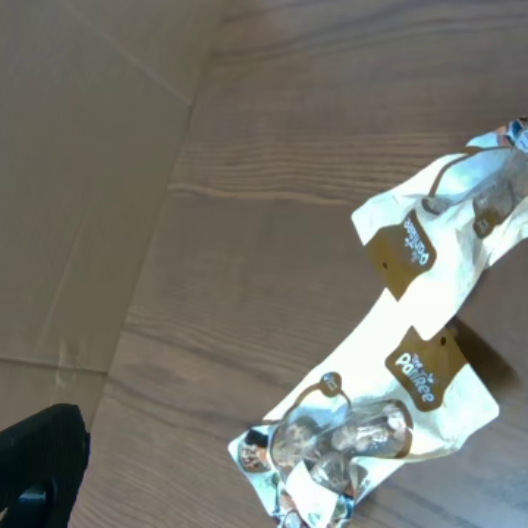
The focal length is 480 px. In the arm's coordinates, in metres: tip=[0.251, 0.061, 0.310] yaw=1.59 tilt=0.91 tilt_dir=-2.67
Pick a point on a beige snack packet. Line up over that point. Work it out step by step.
Beige snack packet: at (502, 191)
Where the gripper would land: (514, 431)
Gap right in the picture ≈ 0.018 m, after correcting for the viewing angle (in raw pixels, the point is left of the landing spot)
Gap up in the picture ≈ 0.183 m
Picture right, in the arm's axes = (cos(yaw), sin(yaw)) = (cos(1.59), sin(1.59)) = (-0.019, 1.000)
Picture up, in the arm's axes = (-sin(yaw), cos(yaw)) = (-1.000, -0.019)
Move = gap right · picture right + gap up · picture up = 0.018 · (-0.019, 1.000) + 0.183 · (-1.000, -0.019) = (-0.183, 0.015) m
Target = tip + move = (0.251, 0.061) + (-0.183, 0.015) = (0.068, 0.076) m
Length of the move = √((-0.183)² + 0.015²) = 0.184 m
Lined up to begin with (within 0.02 m)? 0.184 ≥ 0.02, so no
